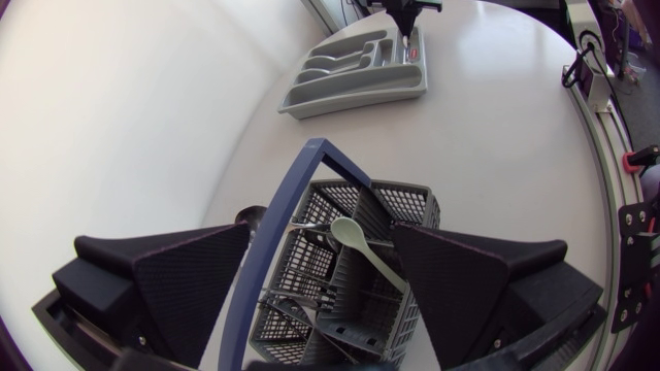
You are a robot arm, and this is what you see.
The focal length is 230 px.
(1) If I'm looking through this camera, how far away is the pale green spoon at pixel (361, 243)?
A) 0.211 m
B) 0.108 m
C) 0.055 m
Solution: A
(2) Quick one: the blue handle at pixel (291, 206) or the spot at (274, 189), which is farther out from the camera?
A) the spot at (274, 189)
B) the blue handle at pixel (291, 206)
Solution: A
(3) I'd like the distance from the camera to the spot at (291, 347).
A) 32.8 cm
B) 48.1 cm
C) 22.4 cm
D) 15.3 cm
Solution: C
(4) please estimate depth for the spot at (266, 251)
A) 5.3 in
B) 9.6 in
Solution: A
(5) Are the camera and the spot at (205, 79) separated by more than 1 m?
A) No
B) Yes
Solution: A
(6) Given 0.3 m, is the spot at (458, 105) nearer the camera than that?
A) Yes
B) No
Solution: B
